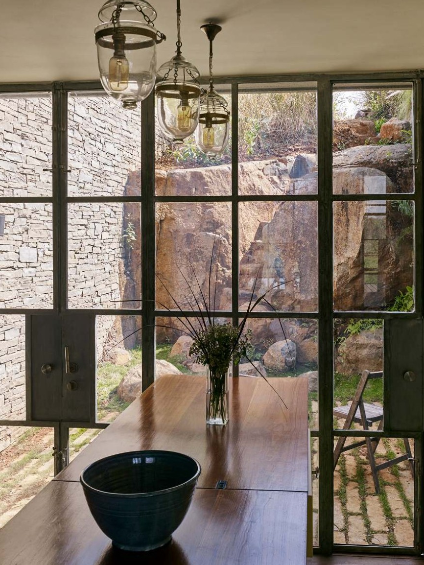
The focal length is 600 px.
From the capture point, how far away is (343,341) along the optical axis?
11.3 feet

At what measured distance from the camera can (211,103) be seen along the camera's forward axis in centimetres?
237

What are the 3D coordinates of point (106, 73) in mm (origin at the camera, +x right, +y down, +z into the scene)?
(-271, -537, 1577)

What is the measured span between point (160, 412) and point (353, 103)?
2.08m

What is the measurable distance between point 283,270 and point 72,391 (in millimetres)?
1478

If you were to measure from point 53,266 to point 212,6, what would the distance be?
1846 millimetres

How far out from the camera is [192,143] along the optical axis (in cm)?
354

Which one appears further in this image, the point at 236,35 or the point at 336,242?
the point at 336,242

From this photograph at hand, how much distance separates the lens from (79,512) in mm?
1599

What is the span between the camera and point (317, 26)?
2.71 meters

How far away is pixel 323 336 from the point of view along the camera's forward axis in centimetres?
342

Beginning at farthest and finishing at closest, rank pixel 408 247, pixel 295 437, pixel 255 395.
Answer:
1. pixel 408 247
2. pixel 255 395
3. pixel 295 437

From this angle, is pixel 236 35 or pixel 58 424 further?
pixel 58 424

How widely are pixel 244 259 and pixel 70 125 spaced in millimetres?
1324

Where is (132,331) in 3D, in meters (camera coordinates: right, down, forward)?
(-0.47, 0.30, 3.64)

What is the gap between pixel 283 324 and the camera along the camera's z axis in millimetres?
3471

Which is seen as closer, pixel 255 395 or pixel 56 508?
pixel 56 508

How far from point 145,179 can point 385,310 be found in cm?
159

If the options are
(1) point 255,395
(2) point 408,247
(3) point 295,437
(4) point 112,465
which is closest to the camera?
(4) point 112,465

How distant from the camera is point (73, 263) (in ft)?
12.0

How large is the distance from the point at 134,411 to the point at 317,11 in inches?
73.0

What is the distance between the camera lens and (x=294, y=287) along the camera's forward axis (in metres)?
3.46

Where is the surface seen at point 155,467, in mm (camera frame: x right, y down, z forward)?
(-147, 486, 1573)
